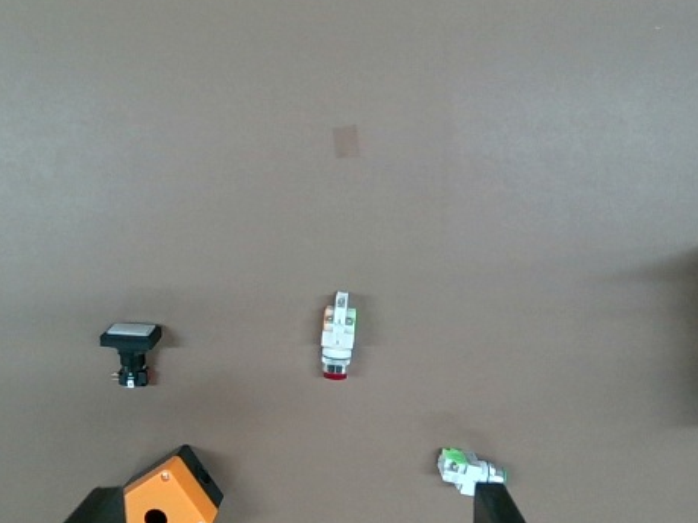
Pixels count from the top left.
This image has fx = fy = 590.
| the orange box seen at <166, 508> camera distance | 53.7 cm |
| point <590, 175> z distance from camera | 57.0 cm |
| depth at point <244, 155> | 57.3 cm |
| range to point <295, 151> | 57.2 cm |
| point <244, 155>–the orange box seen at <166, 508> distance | 34.0 cm |
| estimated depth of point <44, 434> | 59.7 cm |
